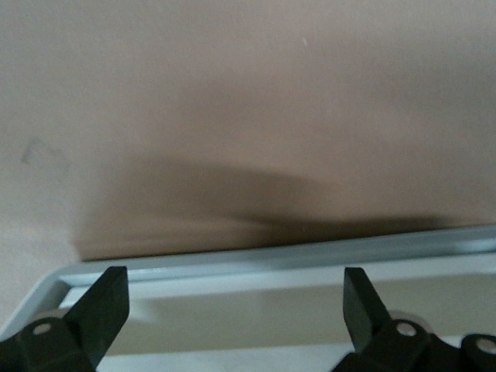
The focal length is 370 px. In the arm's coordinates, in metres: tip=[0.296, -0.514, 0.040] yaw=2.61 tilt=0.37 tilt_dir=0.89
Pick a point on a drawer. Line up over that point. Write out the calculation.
Drawer: at (332, 259)
Spot straight below the gripper: (245, 219)
Gap right in the picture ≈ 0.048 m
Gap up in the picture ≈ -0.014 m
Picture right, in the arm's axes = (cos(yaw), sin(yaw)) = (cos(2.61), sin(2.61)) = (-0.862, 0.507)
Picture up, in the arm's axes = (-sin(yaw), cos(yaw)) = (-0.507, -0.862)
Move = gap right × picture right + gap up × picture up = 0.048 × (-0.862, 0.507) + (-0.014) × (-0.507, -0.862) = (-0.034, 0.036) m
New position = tip + move = (0.296, -0.514) + (-0.034, 0.036) = (0.262, -0.478) m
Length of the move = √((-0.034)² + 0.036²) = 0.050 m
Lined up before the move (within 0.02 m)? 0.050 ≥ 0.02, so no
